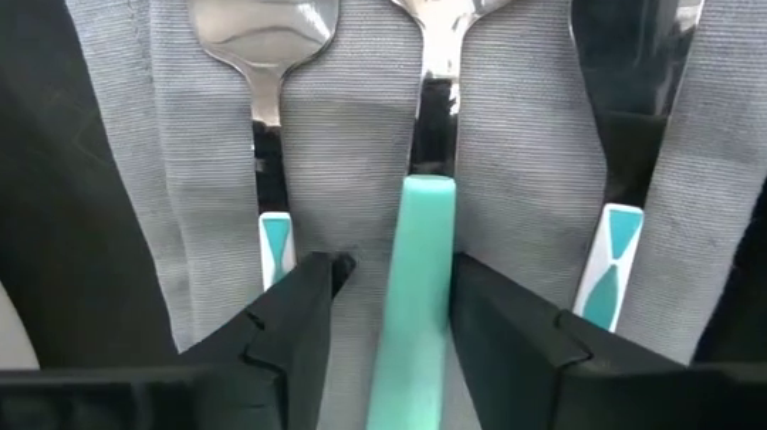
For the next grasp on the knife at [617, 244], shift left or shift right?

It's right for the knife at [617, 244].

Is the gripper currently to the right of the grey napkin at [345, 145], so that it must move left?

Yes

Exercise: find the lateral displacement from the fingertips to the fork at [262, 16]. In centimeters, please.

2.8 cm left or so.

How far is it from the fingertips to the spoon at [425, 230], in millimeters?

approx 21 mm

